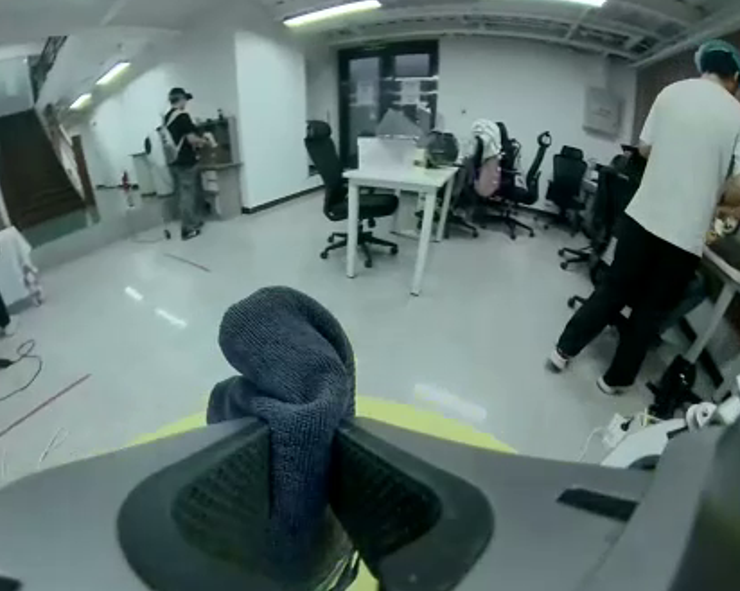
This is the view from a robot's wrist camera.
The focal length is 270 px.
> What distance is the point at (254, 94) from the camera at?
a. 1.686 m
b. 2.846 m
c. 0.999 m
b. 2.846 m
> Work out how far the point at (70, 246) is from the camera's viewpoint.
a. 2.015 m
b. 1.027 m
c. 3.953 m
a. 2.015 m
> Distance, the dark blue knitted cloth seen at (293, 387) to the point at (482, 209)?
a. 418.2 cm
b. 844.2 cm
a. 418.2 cm
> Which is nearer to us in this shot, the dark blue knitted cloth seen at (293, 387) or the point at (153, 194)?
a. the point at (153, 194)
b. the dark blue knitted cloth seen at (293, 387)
b. the dark blue knitted cloth seen at (293, 387)
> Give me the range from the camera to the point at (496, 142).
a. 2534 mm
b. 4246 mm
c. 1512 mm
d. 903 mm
a. 2534 mm
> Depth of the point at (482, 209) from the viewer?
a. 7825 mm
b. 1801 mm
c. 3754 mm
c. 3754 mm
